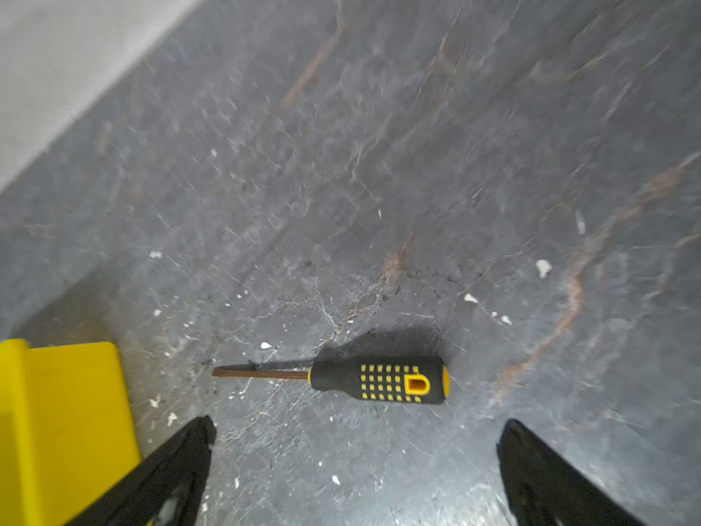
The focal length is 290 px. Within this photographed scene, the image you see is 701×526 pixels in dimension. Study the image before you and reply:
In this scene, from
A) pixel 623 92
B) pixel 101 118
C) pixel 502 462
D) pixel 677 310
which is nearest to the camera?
pixel 502 462

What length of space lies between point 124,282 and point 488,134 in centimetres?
34.9

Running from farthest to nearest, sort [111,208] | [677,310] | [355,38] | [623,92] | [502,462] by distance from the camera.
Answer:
[111,208], [355,38], [623,92], [677,310], [502,462]

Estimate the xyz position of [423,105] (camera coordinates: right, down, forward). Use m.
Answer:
(0.056, -0.113, 0.224)

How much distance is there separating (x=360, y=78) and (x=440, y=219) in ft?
0.434

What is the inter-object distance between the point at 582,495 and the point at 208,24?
0.419m

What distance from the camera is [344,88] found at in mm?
248

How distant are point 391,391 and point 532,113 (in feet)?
0.649

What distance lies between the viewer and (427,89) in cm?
22.4

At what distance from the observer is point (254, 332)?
0.803 feet

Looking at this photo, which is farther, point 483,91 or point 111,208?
point 111,208

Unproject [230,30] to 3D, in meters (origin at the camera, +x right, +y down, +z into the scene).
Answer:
(-0.120, -0.218, 0.297)

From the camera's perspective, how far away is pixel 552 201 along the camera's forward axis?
7.39 inches

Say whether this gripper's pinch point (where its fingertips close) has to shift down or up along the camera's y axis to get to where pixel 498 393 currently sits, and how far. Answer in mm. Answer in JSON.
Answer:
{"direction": "down", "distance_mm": 28}

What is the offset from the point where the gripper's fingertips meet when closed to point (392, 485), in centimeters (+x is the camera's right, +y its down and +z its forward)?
(2.7, 9.0, 10.3)

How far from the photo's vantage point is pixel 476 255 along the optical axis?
0.650 feet

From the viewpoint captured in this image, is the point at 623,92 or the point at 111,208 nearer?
the point at 623,92

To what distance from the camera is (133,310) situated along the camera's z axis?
288 millimetres

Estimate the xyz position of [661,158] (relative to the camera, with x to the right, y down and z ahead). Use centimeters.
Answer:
(18.8, -5.9, 17.2)

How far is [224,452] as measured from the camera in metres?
0.240

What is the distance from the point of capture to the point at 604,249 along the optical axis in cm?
17.5

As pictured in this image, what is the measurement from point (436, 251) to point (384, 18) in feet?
0.623

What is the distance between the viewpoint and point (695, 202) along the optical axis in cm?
16.4

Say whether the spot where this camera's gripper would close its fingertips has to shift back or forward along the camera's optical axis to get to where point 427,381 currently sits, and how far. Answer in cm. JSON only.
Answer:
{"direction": "forward", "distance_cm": 7.7}

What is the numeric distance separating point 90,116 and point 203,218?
0.213 meters

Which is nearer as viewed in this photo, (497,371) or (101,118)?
(497,371)

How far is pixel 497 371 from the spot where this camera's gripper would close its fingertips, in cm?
13.1
